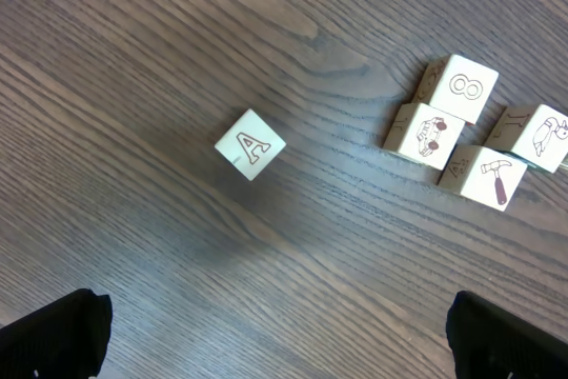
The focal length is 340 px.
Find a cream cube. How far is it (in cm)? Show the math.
Pixel: (534, 133)
Edges: (522, 158), (548, 106)
Apparent size = √((548 − 522)² + (158 − 106)²) = 58 px
True size ≈ 3.2 cm
Distance from the camera = focal length × true size / apparent size = 340 × 3.2 / 58 = 18.8 cm
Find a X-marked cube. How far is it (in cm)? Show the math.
Pixel: (249, 145)
Edges: (231, 163), (269, 126)
Apparent size = √((269 − 231)² + (163 − 126)²) = 53 px
True size ≈ 3.0 cm
Distance from the camera = focal length × true size / apparent size = 340 × 3.0 / 53 = 19.2 cm
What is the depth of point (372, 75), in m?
0.215
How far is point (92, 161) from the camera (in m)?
0.225
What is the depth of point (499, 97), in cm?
21.8
